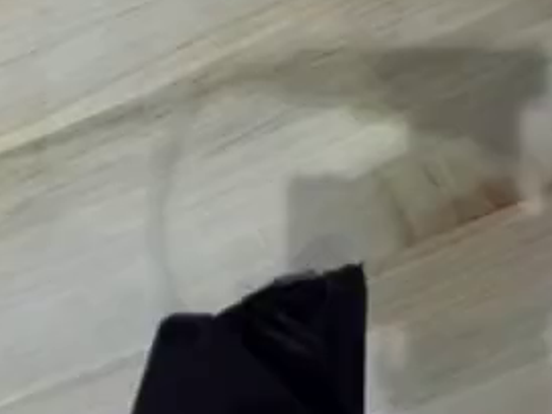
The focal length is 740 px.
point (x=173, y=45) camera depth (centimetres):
43.6
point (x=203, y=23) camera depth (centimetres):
43.3
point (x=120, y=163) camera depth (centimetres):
44.5
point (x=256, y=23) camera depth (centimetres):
42.8
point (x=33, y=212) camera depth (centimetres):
45.4
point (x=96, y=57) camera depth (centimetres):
44.3
